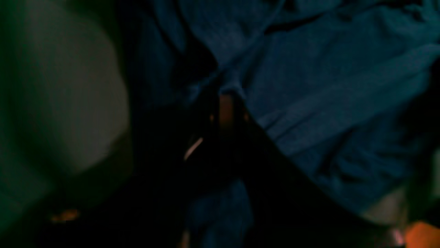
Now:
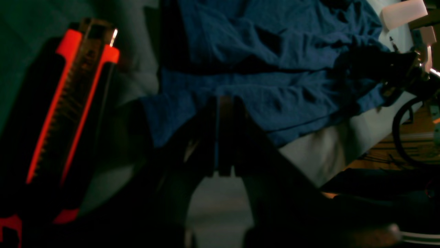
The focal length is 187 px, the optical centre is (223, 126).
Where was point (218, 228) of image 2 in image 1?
out of view
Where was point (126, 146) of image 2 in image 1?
out of view
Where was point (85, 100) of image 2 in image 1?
out of view
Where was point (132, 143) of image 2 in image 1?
out of view
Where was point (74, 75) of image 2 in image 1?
out of view
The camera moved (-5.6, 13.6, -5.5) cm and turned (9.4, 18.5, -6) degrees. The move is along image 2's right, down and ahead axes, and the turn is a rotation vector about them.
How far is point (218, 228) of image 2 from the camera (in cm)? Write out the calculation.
In image 1: out of view, so can't triangulate
Estimated depth: about 17.8 cm
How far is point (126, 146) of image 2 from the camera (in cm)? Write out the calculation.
In image 1: out of view, so can't triangulate
Estimated depth: about 14.0 cm
